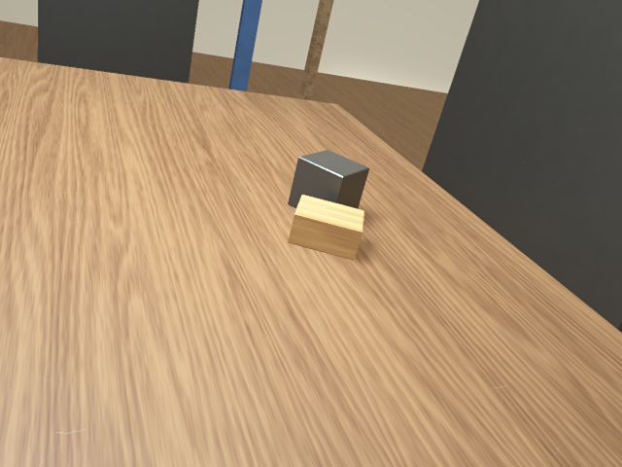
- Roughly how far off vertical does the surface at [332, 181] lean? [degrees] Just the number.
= 0
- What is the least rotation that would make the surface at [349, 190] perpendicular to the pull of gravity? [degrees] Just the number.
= 90
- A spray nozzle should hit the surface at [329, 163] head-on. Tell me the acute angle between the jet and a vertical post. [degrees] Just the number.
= 0
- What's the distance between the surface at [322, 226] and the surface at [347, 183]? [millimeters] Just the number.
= 74
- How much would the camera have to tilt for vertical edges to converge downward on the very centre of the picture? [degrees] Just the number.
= 64
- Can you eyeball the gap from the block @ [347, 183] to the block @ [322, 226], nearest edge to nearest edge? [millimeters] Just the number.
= 11
